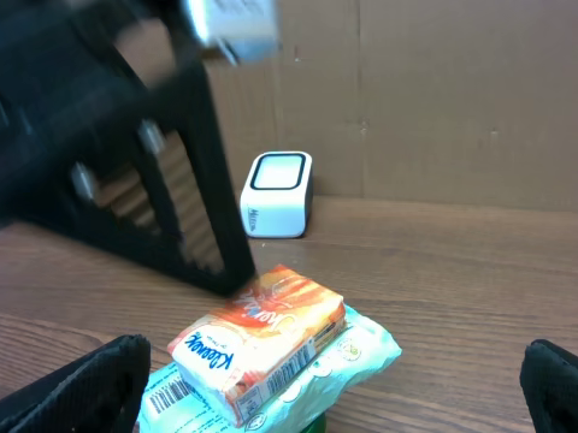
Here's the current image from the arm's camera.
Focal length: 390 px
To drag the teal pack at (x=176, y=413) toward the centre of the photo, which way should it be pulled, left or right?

Right

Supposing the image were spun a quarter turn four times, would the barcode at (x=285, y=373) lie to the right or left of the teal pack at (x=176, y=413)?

Right

